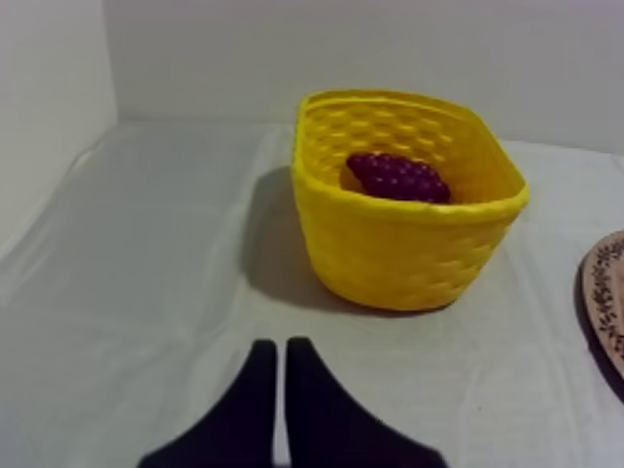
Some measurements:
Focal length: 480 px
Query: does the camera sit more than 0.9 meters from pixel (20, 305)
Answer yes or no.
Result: No
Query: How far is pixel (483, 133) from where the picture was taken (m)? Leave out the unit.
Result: 0.435
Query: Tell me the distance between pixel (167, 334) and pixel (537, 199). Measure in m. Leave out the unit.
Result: 0.436
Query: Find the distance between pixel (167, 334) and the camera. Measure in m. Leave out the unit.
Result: 0.366
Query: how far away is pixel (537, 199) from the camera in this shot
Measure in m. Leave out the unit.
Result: 0.532
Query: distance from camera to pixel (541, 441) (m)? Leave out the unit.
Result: 0.281
